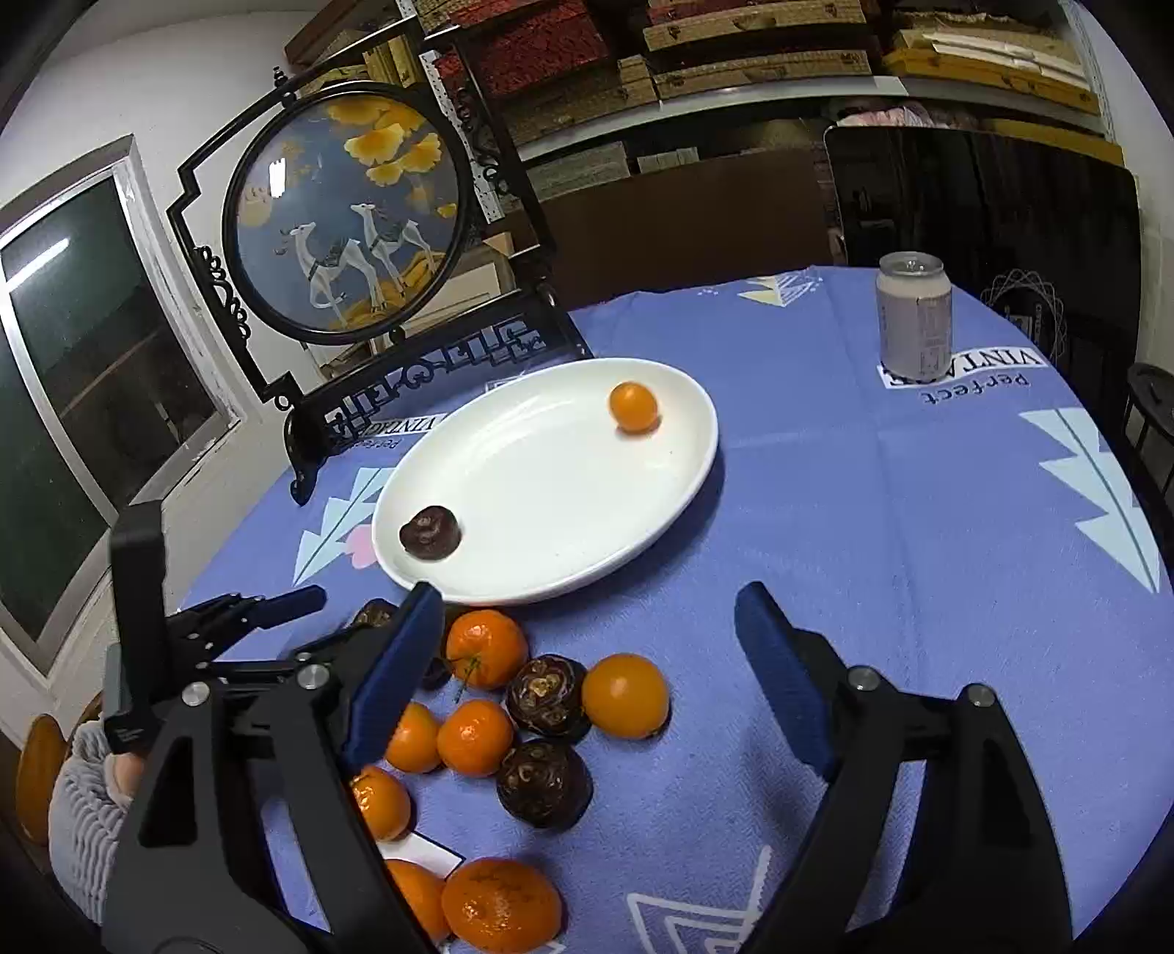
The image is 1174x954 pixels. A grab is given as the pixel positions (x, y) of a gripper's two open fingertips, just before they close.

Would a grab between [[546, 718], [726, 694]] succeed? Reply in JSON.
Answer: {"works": true}

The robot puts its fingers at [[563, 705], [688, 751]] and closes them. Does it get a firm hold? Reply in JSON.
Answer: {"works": false, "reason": "blocked"}

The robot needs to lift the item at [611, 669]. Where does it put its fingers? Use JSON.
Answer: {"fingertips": [[578, 741], [685, 667]]}

